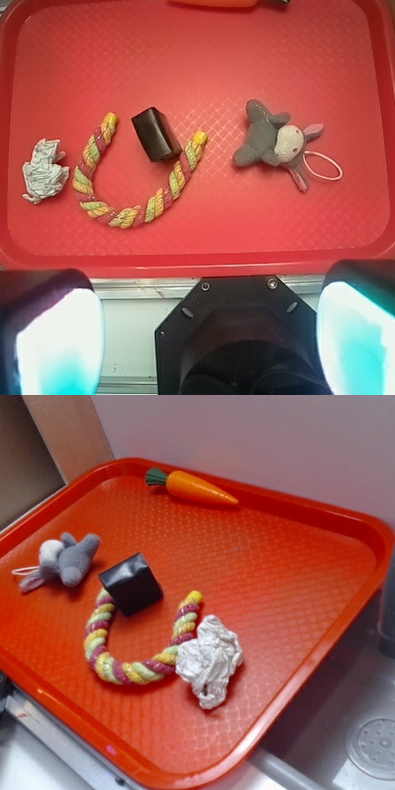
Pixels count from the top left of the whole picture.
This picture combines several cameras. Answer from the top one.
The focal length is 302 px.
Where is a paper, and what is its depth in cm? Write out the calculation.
Pixel: (44, 169)
Endpoints: (23, 171), (69, 170)
Size in pixels = sqrt((69 - 23)^2 + (171 - 170)^2) = 46 px
Actual size ≈ 4.4 cm
Depth = focal length * actual size / size in pixels = 302 * 4.4 / 46 = 28.9 cm
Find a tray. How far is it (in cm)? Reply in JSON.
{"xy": [349, 57], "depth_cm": 30.4}
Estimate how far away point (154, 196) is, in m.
0.294
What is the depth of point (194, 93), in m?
0.306
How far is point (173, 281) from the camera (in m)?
0.292
